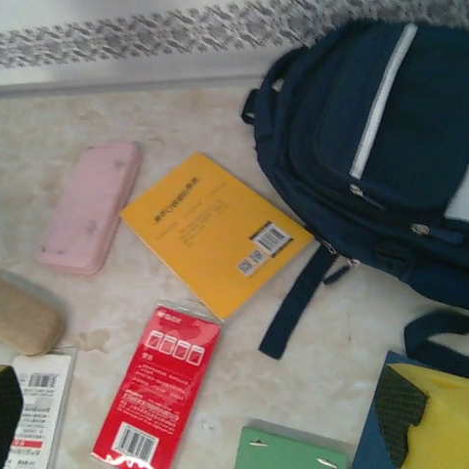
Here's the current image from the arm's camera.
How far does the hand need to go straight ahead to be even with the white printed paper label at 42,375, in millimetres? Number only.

252

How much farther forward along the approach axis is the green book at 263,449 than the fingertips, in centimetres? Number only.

15

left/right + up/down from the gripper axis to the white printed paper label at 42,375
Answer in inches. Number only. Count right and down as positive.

(-7, +10)

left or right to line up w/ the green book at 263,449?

right

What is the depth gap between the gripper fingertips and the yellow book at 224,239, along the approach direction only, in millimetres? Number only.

339

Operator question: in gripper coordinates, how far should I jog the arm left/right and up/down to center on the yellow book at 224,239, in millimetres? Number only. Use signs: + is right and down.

(+32, +126)

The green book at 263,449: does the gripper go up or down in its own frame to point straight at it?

down

